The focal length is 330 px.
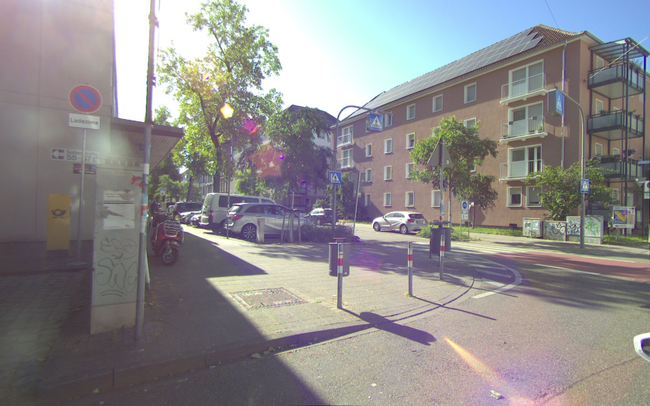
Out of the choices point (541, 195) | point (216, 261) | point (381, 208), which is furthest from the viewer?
point (381, 208)

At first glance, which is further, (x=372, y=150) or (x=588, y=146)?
(x=372, y=150)

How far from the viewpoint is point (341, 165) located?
42.3m

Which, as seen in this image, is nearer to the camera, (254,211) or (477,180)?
(254,211)

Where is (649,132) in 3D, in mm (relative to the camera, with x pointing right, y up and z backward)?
(27776, 6092, -28786)

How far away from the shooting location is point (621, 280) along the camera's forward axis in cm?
712

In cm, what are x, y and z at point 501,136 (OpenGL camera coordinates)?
(1283, 487, -2455)

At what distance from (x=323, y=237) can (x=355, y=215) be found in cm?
2671

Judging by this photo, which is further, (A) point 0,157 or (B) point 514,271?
(A) point 0,157

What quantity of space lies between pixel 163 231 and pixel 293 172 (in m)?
5.44

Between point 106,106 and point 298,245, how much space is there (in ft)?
23.4

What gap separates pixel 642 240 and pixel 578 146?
6.40 m

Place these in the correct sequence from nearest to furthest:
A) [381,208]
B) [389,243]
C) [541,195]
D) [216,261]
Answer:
1. [216,261]
2. [389,243]
3. [541,195]
4. [381,208]

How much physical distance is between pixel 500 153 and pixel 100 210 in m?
26.8

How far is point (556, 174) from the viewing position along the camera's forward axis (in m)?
20.0

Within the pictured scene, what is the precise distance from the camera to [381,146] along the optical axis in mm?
36570

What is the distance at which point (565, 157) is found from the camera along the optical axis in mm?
21435

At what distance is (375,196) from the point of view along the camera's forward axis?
3734 centimetres

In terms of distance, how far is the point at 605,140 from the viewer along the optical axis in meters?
23.3

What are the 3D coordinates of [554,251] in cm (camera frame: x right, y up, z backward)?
(840, -164, -1232)

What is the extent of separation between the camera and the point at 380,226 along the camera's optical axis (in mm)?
23494

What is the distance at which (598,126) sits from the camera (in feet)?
68.8

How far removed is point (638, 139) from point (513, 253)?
25.8 meters
